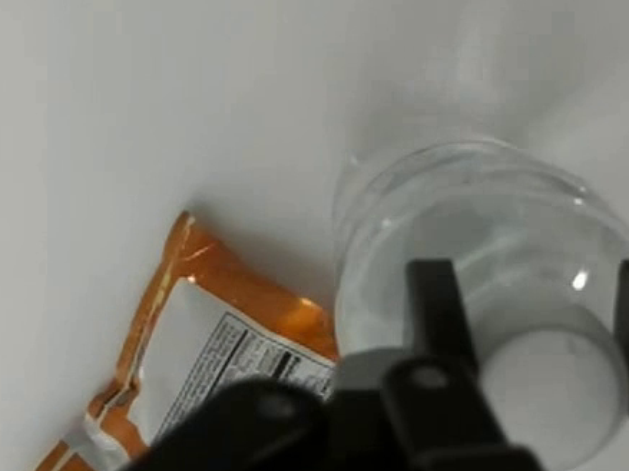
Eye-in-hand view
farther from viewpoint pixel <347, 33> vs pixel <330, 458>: pixel <347, 33>
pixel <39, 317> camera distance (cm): 37.0
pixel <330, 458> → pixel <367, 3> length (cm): 25.3
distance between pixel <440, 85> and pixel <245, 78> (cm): 6.6
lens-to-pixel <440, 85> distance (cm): 35.3
